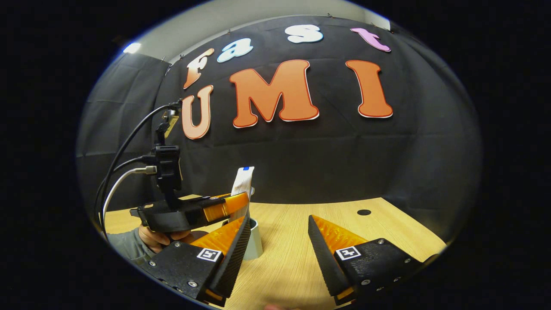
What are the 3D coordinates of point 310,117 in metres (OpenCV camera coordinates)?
(0.117, -0.165, 0.454)

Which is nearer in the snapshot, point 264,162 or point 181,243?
point 181,243

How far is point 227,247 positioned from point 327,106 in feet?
1.64

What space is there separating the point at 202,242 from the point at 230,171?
542 mm

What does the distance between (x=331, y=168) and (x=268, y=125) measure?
294 mm

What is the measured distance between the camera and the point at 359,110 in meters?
0.39

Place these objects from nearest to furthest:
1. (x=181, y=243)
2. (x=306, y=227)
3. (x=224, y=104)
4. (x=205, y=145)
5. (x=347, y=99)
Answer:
(x=181, y=243) → (x=306, y=227) → (x=347, y=99) → (x=224, y=104) → (x=205, y=145)

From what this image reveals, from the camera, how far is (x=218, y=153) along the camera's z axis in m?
0.60

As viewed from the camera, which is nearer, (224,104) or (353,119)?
(353,119)

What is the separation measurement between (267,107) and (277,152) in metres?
0.20

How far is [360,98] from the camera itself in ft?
1.25

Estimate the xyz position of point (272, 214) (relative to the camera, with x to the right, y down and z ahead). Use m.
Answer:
(-0.014, 0.212, 0.436)

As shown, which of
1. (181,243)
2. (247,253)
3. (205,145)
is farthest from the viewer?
(205,145)

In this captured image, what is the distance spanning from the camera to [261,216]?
0.42m

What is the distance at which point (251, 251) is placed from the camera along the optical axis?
20.6 cm

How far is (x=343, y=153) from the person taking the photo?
45.1 cm

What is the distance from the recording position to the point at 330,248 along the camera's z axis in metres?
0.07

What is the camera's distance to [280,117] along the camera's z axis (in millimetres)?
483

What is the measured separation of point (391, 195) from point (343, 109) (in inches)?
17.50

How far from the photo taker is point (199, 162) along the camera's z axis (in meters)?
0.65

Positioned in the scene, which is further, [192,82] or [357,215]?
[192,82]

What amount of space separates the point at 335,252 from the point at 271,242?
258 mm

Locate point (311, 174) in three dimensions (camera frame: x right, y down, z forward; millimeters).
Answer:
(129, 65, 502)
